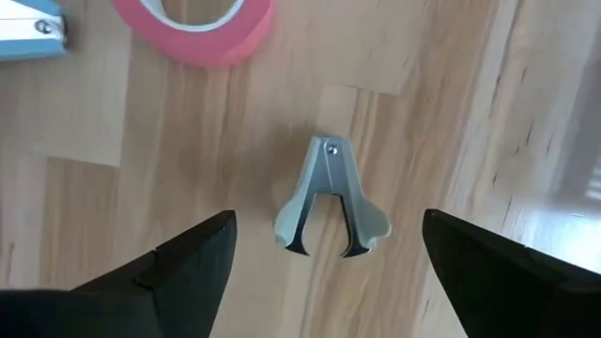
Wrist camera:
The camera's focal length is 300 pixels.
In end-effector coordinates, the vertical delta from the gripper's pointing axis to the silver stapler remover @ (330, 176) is 0.4 cm up.
